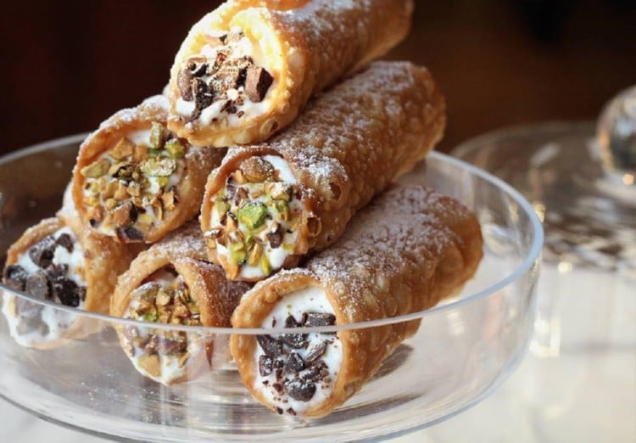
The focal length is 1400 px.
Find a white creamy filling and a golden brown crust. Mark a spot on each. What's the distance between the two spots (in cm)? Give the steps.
White creamy filling: at (313, 339), depth ≈ 39.1 cm
Golden brown crust: at (373, 281), depth ≈ 41.2 cm
Offset across the image ≈ 2.3 cm
Depth offset = 41.2 − 39.1 = 2.1 cm
Straight-line distance = √(offset across the image² + depth offset²) = √(2.3² + 2.1²) = 3.1 cm
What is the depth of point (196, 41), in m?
0.42
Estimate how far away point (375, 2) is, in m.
0.49
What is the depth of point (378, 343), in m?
0.40
